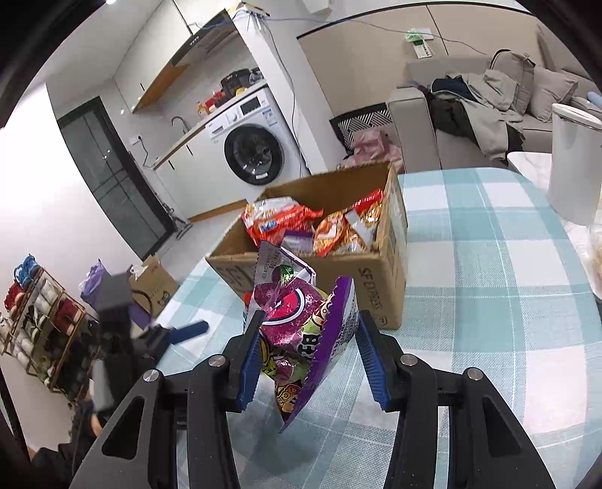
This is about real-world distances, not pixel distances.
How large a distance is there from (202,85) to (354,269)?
3281mm

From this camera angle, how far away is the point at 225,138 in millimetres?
1640

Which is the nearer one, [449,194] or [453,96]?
[449,194]

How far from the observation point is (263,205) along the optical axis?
284mm

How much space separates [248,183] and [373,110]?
1379 mm

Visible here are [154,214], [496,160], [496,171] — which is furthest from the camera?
[154,214]

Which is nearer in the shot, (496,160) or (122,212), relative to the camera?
(496,160)

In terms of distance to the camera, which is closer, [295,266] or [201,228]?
[295,266]

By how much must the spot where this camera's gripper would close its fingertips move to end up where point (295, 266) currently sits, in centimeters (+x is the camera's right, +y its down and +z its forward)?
(-1.1, -3.3, 0.7)

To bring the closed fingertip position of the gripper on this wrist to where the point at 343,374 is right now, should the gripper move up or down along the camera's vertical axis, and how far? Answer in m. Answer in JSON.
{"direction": "down", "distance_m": 0.067}

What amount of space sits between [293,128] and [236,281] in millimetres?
1629

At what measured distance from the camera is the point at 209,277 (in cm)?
43.4

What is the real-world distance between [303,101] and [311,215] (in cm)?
167.9

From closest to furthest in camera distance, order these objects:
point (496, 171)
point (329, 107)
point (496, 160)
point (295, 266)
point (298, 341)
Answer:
point (298, 341), point (295, 266), point (496, 171), point (496, 160), point (329, 107)

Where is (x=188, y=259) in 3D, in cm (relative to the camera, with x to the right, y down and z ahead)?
(-118.8, -0.4, 201.0)

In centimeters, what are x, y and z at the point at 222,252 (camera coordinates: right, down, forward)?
(-11.0, -1.0, 26.9)

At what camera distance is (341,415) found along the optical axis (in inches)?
6.35

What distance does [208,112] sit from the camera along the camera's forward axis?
7.747 feet

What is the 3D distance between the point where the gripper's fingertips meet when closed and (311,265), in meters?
0.051

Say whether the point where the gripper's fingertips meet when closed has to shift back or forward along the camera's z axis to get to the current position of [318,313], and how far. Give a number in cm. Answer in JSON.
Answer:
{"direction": "back", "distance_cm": 2.9}

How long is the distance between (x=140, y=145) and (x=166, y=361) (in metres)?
3.253

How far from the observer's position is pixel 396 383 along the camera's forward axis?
68mm

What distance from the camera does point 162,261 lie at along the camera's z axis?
2329 millimetres

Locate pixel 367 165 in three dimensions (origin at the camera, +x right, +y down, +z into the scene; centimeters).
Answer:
(6.5, -11.1, 24.9)

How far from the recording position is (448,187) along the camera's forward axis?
33.0 cm

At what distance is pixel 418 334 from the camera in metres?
0.189

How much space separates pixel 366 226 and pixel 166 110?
3.860m
